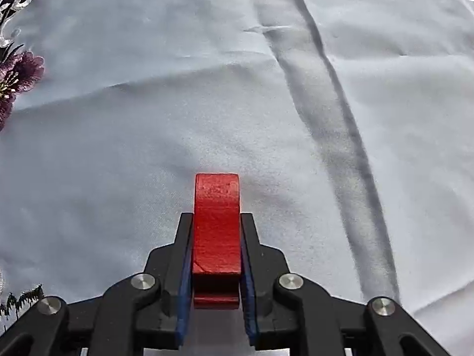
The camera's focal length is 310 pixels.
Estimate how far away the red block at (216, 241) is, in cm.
10.3
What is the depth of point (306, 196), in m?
0.133
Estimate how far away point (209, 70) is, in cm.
16.1
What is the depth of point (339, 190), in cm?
13.4
